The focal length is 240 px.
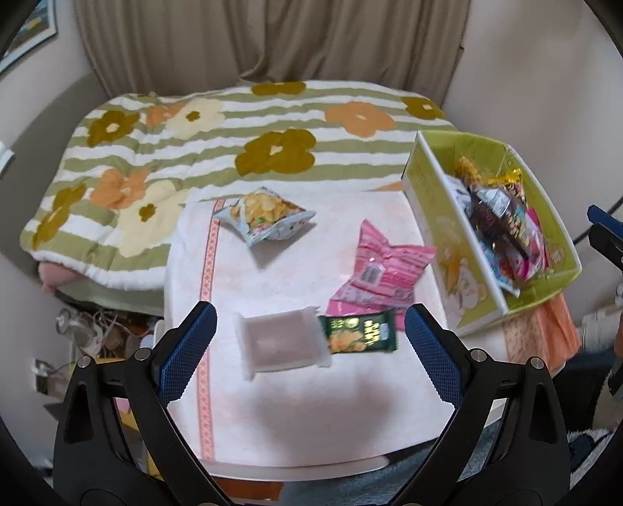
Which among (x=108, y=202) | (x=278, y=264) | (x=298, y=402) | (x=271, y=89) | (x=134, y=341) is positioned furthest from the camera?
(x=271, y=89)

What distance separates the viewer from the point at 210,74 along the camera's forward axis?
106.8 cm

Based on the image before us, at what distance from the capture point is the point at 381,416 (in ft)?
0.73

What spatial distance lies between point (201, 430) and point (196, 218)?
1.072ft

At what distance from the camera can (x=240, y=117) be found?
34.04 inches

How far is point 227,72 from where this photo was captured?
1076 millimetres

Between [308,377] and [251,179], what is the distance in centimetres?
55.7

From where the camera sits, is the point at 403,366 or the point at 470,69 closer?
the point at 403,366

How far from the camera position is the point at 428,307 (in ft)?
1.00

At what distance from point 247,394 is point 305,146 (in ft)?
2.40

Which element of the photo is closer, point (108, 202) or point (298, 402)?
point (298, 402)

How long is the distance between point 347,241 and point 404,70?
4.423 ft

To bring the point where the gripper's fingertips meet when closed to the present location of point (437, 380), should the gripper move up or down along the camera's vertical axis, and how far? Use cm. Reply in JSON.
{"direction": "down", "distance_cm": 1.9}

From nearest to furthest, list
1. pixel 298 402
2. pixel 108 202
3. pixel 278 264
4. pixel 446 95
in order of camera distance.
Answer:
pixel 298 402 → pixel 278 264 → pixel 108 202 → pixel 446 95

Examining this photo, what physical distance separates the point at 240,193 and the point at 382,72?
1.20 meters

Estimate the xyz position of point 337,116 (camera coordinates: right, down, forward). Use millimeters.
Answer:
(102, -494, 876)

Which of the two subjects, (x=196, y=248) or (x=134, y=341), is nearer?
(x=196, y=248)

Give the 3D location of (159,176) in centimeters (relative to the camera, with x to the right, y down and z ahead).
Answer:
(-51.7, -21.2, 67.1)

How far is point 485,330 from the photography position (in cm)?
27.9

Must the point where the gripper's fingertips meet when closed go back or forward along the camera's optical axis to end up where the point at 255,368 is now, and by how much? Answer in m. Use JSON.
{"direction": "forward", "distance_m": 0.108}

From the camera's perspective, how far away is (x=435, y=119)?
36.49 inches

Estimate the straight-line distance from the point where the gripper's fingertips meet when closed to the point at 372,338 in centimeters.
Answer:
17.5

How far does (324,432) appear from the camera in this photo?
0.21 metres

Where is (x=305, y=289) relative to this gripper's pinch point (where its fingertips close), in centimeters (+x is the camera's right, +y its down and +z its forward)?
(-0.8, 3.4, 18.6)

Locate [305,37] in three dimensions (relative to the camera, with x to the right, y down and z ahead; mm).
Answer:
(-33, -1048, 922)

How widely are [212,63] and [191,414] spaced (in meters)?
1.51

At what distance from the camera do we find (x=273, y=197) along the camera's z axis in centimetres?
32.7
